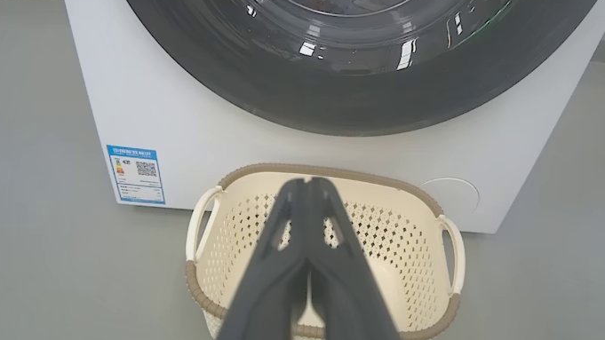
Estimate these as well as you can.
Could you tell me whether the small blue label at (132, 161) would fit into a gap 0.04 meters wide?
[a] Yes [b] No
b
